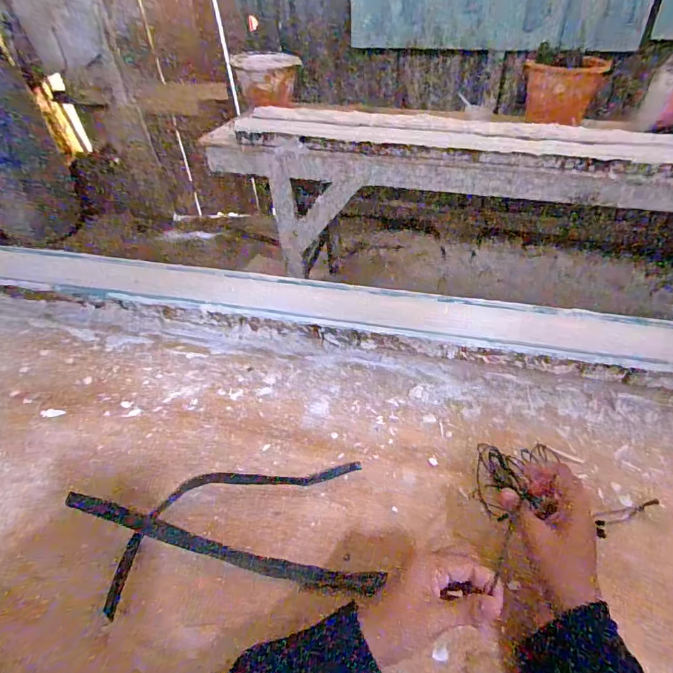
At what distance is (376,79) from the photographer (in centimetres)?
232.2

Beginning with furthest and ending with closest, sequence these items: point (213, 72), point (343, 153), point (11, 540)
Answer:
point (213, 72)
point (343, 153)
point (11, 540)

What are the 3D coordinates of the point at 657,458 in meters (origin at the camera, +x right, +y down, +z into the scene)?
(0.392, 0.149, 0.497)

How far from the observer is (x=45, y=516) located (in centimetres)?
48.7

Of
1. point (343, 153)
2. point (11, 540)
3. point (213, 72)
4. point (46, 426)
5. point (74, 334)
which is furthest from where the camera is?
point (213, 72)

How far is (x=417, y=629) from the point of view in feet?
1.207

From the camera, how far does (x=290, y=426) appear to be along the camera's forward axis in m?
0.570

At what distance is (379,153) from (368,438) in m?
1.149

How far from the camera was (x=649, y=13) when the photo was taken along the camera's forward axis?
174.7 cm

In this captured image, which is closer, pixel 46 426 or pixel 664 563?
pixel 664 563

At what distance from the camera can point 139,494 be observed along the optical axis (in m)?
0.493

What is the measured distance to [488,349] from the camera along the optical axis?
2.032 ft

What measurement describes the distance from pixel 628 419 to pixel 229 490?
511 millimetres

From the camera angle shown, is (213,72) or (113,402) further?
(213,72)

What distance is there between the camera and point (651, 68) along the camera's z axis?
1.406 m

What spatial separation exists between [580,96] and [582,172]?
1.364ft

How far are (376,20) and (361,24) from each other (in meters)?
0.080

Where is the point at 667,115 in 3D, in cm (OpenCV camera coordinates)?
(108.8, -72.0, 140.0)

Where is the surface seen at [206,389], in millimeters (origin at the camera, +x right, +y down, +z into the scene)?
(-182, 78, 631)

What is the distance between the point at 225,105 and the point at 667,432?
273.5 centimetres

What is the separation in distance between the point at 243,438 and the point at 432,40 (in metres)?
2.298

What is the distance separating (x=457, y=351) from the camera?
63.2cm
